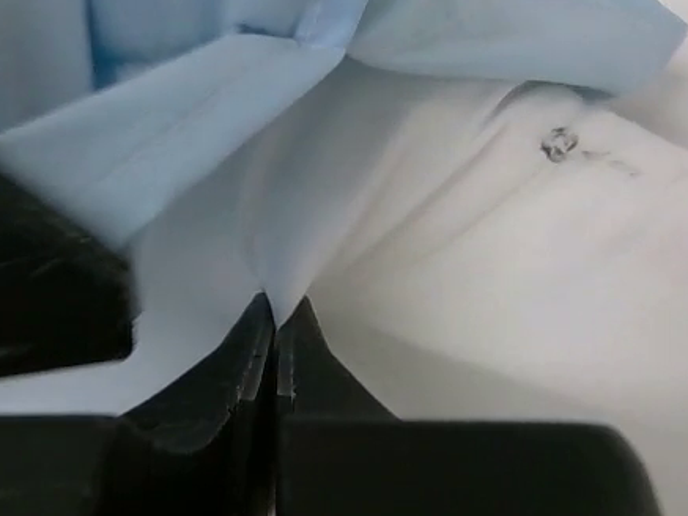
> Check whether the distance from the camera to pixel (x=312, y=441) is below 5 cm. Reply YES or NO.
YES
> What's the length of the vector from pixel (x=312, y=441) to the pillow at (x=545, y=268)?
Estimated: 16.3 cm.
> Not the pixel distance, the real one: how far is pixel (x=605, y=230) from pixel (x=332, y=120)?
It's about 8.7 cm.
> Find out if pixel (x=266, y=172) is farther than 9 cm from the camera
Reply YES or NO.
YES
